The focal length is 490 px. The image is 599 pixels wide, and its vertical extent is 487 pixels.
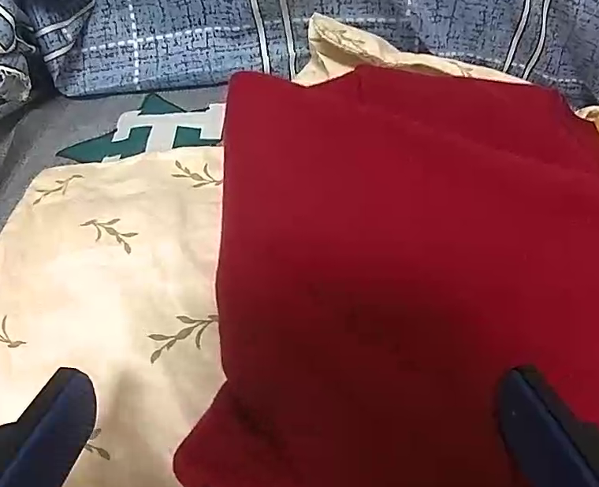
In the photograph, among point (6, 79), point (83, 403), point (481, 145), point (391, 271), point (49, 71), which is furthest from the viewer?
point (49, 71)

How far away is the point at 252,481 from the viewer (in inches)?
4.09

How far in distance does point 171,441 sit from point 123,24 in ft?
0.725

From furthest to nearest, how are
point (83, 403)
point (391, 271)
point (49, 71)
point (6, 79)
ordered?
point (49, 71) → point (6, 79) → point (391, 271) → point (83, 403)

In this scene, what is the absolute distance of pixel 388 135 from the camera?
17.3cm

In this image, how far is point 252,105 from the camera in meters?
0.175

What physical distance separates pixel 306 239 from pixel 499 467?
0.085 m

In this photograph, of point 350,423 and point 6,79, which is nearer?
point 350,423

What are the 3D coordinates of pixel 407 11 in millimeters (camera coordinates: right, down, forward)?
(53, -113, 215)

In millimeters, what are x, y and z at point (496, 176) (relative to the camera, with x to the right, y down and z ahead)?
(72, -24, 167)

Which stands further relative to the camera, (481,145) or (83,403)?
(481,145)

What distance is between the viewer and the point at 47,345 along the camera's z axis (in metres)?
0.141

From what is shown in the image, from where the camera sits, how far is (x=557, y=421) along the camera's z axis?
0.274 feet

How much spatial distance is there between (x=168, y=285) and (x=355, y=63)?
14.5cm

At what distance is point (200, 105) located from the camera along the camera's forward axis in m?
0.237

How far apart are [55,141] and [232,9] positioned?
115 mm

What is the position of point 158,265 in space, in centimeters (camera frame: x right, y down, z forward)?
(-4.7, 0.8, 15.6)

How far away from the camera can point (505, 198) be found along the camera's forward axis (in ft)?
0.526

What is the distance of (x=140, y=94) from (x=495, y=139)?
0.611ft

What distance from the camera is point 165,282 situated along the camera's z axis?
152 mm

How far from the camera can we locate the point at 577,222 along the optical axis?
0.512 ft

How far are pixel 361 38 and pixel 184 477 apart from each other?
20.4 centimetres

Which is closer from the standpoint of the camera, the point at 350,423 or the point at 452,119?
the point at 350,423
